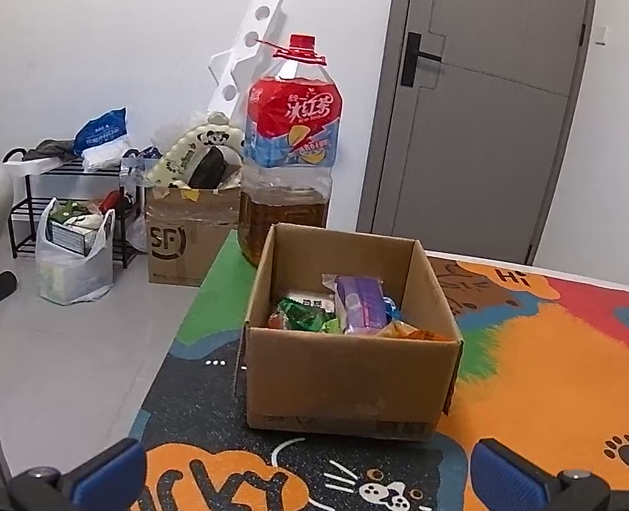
Give me the direct distance from the spot at (351, 413) to the spot at (537, 45). Use m. Use a full sentence. Answer: The direct distance between the spot at (351, 413) and the spot at (537, 45) works out to 2.07 metres.
What distance is the spot at (101, 121) from the camera at (m)? Use a full sentence. Answer: Measured from the camera, the spot at (101, 121) is 1.95 metres away.
Which of these two is further from the camera: the spot at (537, 45), the spot at (351, 413)? Use a full sentence. Answer: When the spot at (537, 45) and the spot at (351, 413) are compared by camera distance, the farther is the spot at (537, 45).
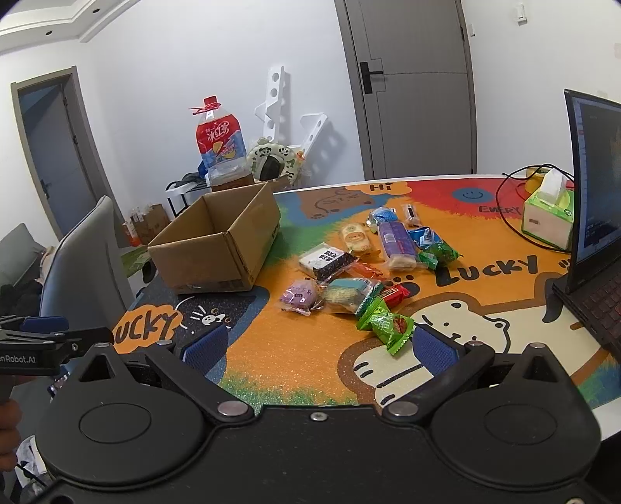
Give me the direct distance from the spot at (552, 300) to the spot at (495, 159). Use m. Use a full sentence. Answer: The direct distance between the spot at (552, 300) and the spot at (495, 159) works out to 1.63 metres.
What distance is the spot at (440, 97) from the camera at (m)? Use a full sentence. Answer: Measured from the camera, the spot at (440, 97) is 1.69 metres away.
Which of these two is further from the camera: the spot at (467, 194), the spot at (495, 159)? Use a full sentence. Answer: When the spot at (467, 194) and the spot at (495, 159) are compared by camera distance, the farther is the spot at (495, 159).
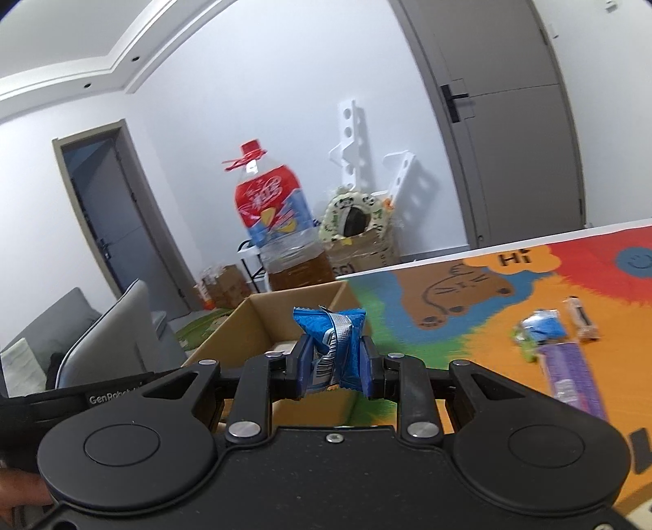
Give me the direct distance from the spot at (378, 110) to the spot at (485, 387). Use m. Use a full sentence. Answer: The direct distance between the spot at (378, 110) and the spot at (485, 387) works out to 1.88 metres.
What distance is the spot at (410, 203) from the camera at (m)? Use a full sentence. Answer: Measured from the camera, the spot at (410, 203) is 1.88 metres away.
Which of these two is further from the camera: the spot at (321, 481), the spot at (85, 161)? Use a full sentence. Answer: When the spot at (321, 481) and the spot at (85, 161) are compared by camera distance, the farther is the spot at (85, 161).
